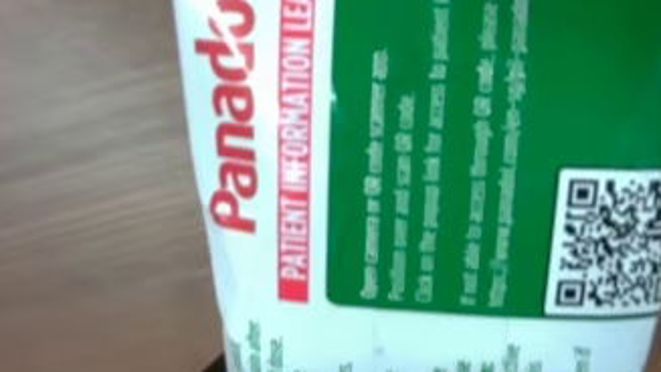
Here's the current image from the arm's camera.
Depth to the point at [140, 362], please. About 9.5in
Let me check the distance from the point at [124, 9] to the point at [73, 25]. About 0.7in
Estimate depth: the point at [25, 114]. About 9.2in
